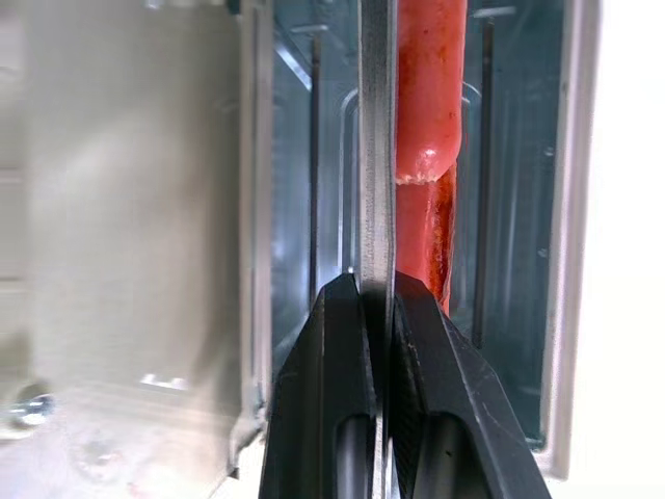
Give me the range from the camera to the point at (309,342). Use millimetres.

Estimated at 68 mm.

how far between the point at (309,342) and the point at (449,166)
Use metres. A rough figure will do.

~0.06 m

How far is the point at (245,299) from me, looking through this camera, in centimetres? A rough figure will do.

About 20 cm from the camera.

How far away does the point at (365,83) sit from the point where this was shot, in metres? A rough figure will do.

The point at (365,83) sits about 0.07 m away.

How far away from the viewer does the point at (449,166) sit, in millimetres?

About 100 mm.

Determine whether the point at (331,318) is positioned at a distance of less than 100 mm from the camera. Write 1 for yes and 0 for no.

1

